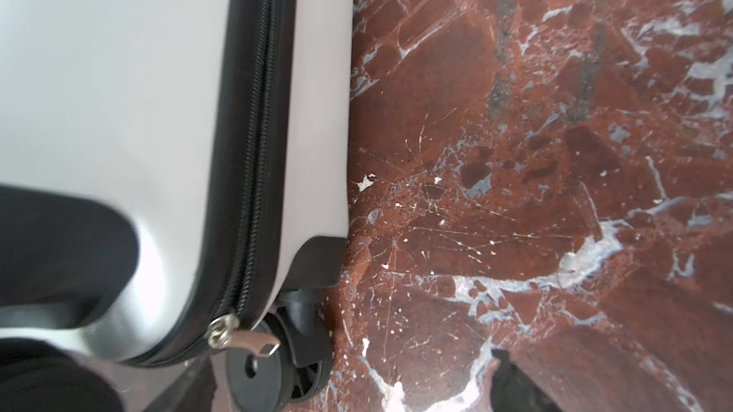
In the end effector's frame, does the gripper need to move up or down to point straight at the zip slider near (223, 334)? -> down
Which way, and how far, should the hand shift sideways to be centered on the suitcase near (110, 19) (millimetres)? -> left: 74 mm
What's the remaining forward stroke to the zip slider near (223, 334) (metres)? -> 0.038 m
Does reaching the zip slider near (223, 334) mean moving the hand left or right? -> left
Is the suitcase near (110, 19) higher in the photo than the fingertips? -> yes
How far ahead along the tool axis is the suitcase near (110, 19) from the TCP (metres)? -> 0.060 m
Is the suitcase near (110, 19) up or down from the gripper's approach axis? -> up
